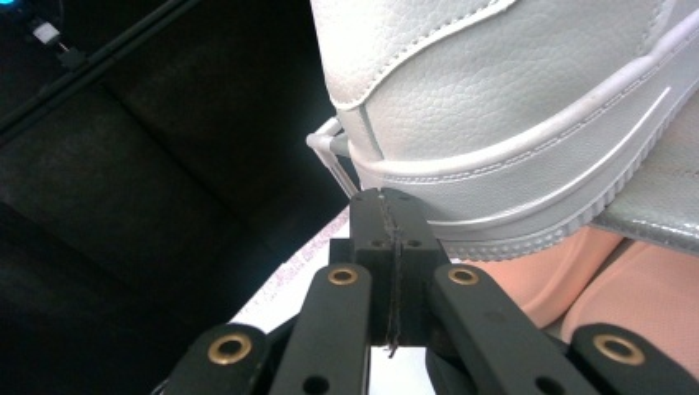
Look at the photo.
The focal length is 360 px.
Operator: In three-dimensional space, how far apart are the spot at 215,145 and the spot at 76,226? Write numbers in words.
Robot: Seventeen inches
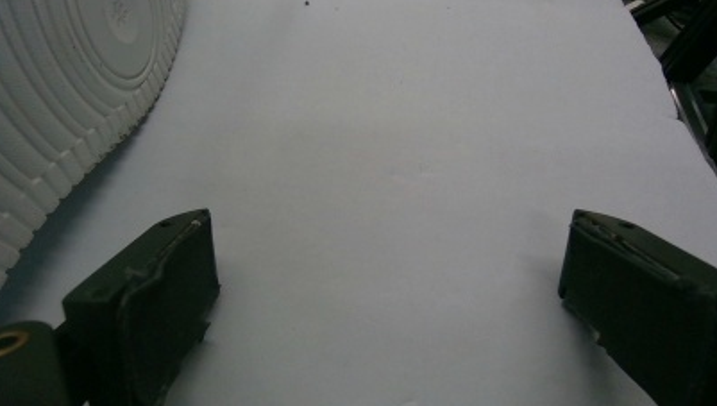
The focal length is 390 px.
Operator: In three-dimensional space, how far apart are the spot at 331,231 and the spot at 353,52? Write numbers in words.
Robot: Three inches
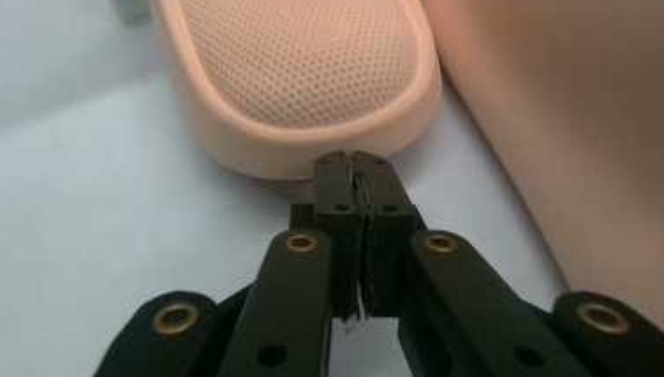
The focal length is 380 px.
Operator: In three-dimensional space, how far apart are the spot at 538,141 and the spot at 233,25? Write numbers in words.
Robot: Four inches
